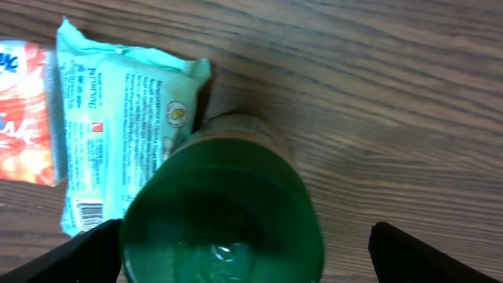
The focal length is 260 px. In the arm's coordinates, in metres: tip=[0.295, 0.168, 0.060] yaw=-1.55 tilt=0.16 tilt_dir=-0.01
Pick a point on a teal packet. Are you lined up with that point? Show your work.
Teal packet: pixel (130, 86)
Where the gripper would land: (248, 234)
Offset right in the image ≈ -0.057 m
Offset up in the image ≈ 0.051 m
Image right, in the arm's axes = (cos(yaw), sin(yaw)) = (cos(-1.55), sin(-1.55)) = (0.021, -1.000)
Image up, in the arm's axes = (-sin(yaw), cos(yaw)) = (1.000, 0.021)
Move = offset right · image right + offset up · image up = -0.057 · (0.021, -1.000) + 0.051 · (1.000, 0.021) = (0.050, 0.058) m
New position = tip + move = (0.295, 0.168) + (0.050, 0.058) = (0.345, 0.226) m
Distance to move = √(0.050² + 0.058²) = 0.077 m
Lined up (within 0.02 m)? 0.077 ≥ 0.02, so no
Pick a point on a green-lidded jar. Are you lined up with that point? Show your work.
Green-lidded jar: pixel (221, 227)
Where the gripper would land: (248, 234)
Offset right in the image ≈ -0.009 m
Offset up in the image ≈ 0.012 m
Image right, in the arm's axes = (cos(yaw), sin(yaw)) = (cos(-1.55), sin(-1.55)) = (0.021, -1.000)
Image up, in the arm's axes = (-sin(yaw), cos(yaw)) = (1.000, 0.021)
Move = offset right · image right + offset up · image up = -0.009 · (0.021, -1.000) + 0.012 · (1.000, 0.021) = (0.012, 0.009) m
New position = tip + move = (0.295, 0.168) + (0.012, 0.009) = (0.307, 0.177) m
Distance to move = √(0.012² + 0.009²) = 0.015 m
Lined up (within 0.02 m)? 0.015 < 0.02, so yes
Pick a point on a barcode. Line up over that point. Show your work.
Barcode: pixel (89, 211)
Where the gripper would land: (248, 234)
Offset right in the image ≈ -0.092 m
Offset up in the image ≈ -0.020 m, ignoring height (the point only appears above the landing spot because of the viewpoint)
Image right, in the arm's axes = (cos(yaw), sin(yaw)) = (cos(-1.55), sin(-1.55)) = (0.021, -1.000)
Image up, in the arm's axes = (-sin(yaw), cos(yaw)) = (1.000, 0.021)
Move = offset right · image right + offset up · image up = -0.092 · (0.021, -1.000) + (-0.020) · (1.000, 0.021) = (-0.022, 0.092) m
New position = tip + move = (0.295, 0.168) + (-0.022, 0.092) = (0.273, 0.260) m
Distance to move = √((-0.022)² + 0.092²) = 0.095 m
Lined up to begin with (within 0.02 m)? 0.095 ≥ 0.02, so no
